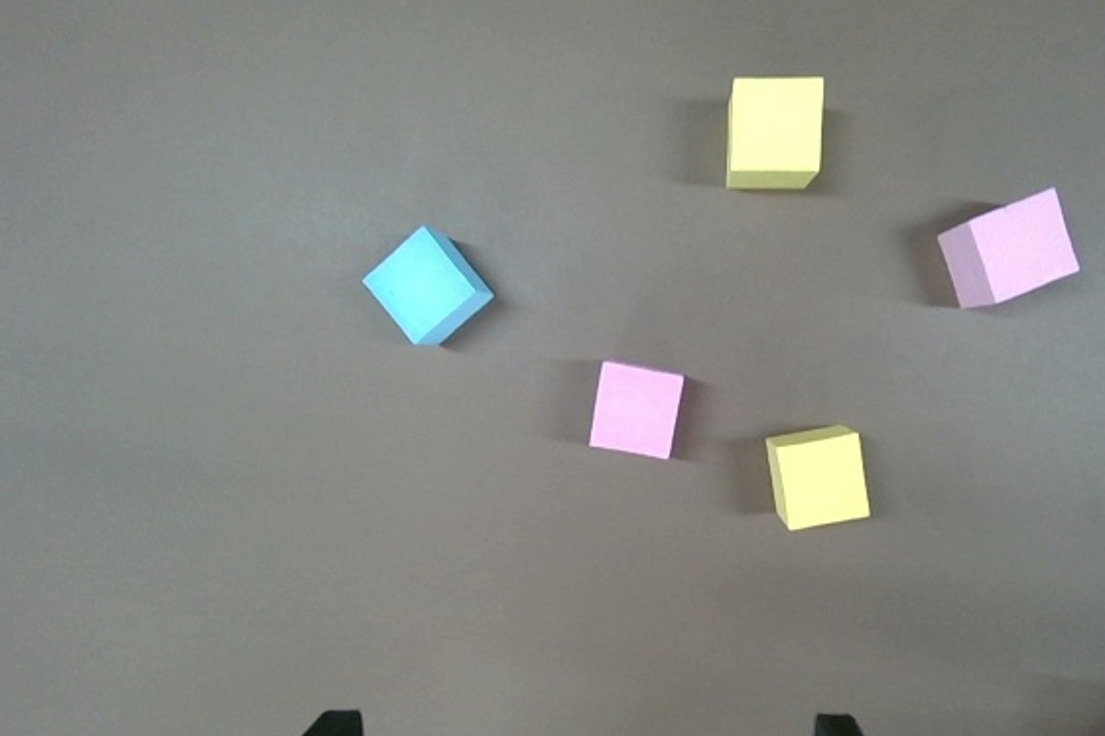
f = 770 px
Prompt: Does the light blue block seen at (x=426, y=284) exceed the width that fits between gripper fingers opened to 0.09 m? (yes/no)
Response: No.

Prompt: From the camera's view, compared with the yellow block seen at (x=777, y=111), is the light blue block seen at (x=426, y=284) right or left?
Response: left

Prompt: In terms of the image's left and right, which way does the pink matte foam cube seen at (x=1009, y=252) go to reach the yellow block seen at (x=777, y=111)?
Response: left

Prompt: Please state whether the light blue block seen at (x=426, y=284) is down or up from the yellow block seen at (x=777, y=111) in the image frame.
Response: down

